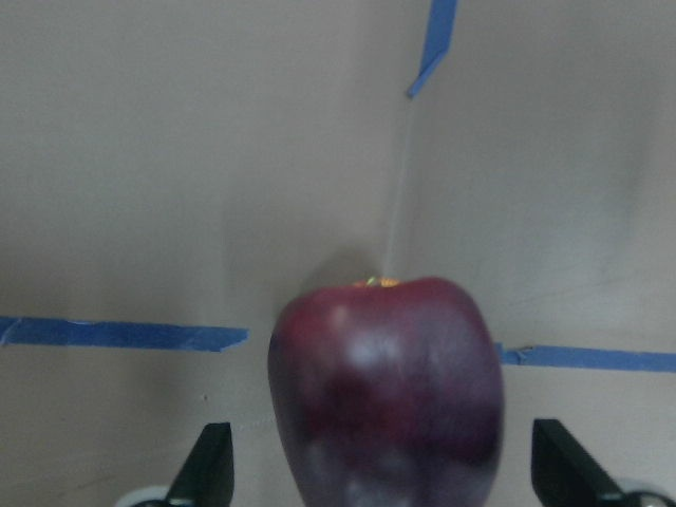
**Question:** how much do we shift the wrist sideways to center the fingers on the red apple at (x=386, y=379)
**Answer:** right: 0.3cm

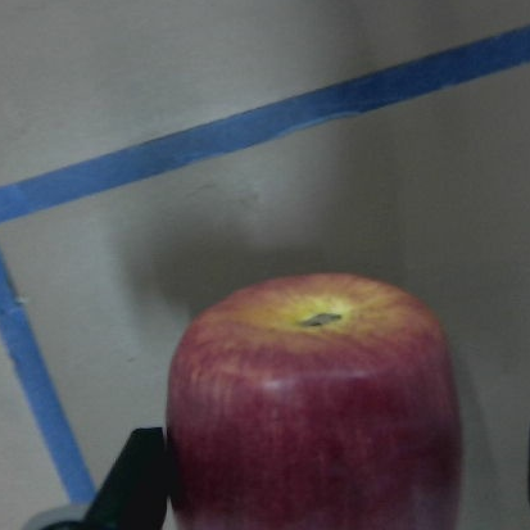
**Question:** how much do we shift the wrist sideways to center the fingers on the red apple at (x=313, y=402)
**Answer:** left: 0.9cm

